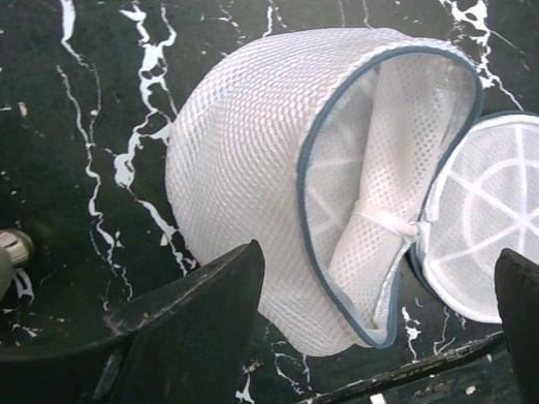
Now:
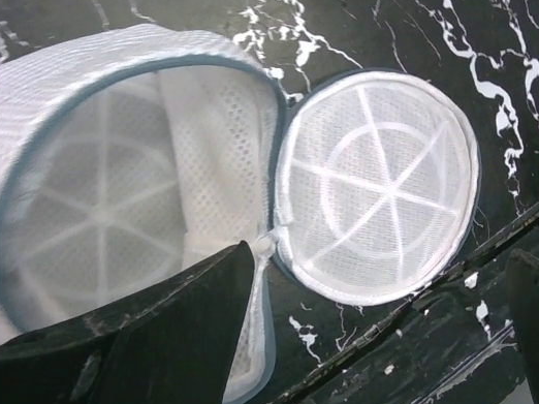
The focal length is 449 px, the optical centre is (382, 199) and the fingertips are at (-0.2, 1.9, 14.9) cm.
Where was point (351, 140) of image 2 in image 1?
[502, 167]
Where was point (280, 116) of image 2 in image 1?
[465, 125]
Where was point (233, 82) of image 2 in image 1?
[448, 84]
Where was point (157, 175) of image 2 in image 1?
[343, 151]
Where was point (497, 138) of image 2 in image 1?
out of view
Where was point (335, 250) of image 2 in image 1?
[461, 258]
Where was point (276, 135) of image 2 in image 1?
[453, 142]
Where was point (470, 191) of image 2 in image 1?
out of view
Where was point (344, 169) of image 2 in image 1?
[489, 190]
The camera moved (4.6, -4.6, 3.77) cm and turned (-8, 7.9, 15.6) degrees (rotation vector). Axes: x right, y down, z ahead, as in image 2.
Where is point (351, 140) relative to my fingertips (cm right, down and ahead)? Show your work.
In image 1: (502, 167)
Lens distortion: small
Without the rotation = (502, 167) rotated by (8, -7.9, -15.6) degrees = (419, 82)
Parallax in x = 419 - 351 = 68 px
Pixels from centre = 419 - 382 = 37 px
Depth = (focal length * move right - pixels from centre * move ahead) / parallax = (449 * 4.6 - 37 * 3.77) / 68 = (2065.4 - 139.49) / 68 = 1925.91 / 68 = 28.3 cm
Right of the camera = (x - centre x) * depth / focal length = (351 - 382) * 28.3 / 449 = -2.0 cm
Down from the camera = (y - centre y) * depth / focal length = (140 - 199) * 28.3 / 449 = -3.7 cm
Offset = (right, down, depth) - fingertips = (-2.0, -3.7, 28.3) - (-0.2, 1.9, 14.9) = (-1.8, -5.6, 13.4) cm
Would the fingertips close on that exact spot? no
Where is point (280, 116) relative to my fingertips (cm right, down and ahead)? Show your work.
In image 1: (465, 125)
Lens distortion: small
Without the rotation = (465, 125) rotated by (8, -7.9, -15.6) degrees = (373, 49)
Parallax in x = 373 - 280 = 93 px
Pixels from centre = 373 - 382 = -9 px
Depth = (focal length * move right - pixels from centre * move ahead) / parallax = (449 * 4.6 - (-9) * 3.77) / 93 = (2065.4 - (-33.93)) / 93 = 2099.33 / 93 = 22.6 cm
Right of the camera = (x - centre x) * depth / focal length = (280 - 382) * 22.6 / 449 = -5.1 cm
Down from the camera = (y - centre y) * depth / focal length = (116 - 199) * 22.6 / 449 = -4.2 cm
Offset = (right, down, depth) - fingertips = (-5.1, -4.2, 22.6) - (-0.2, 1.9, 14.9) = (-4.9, -6.1, 7.7) cm
Would the fingertips close on that exact spot? no
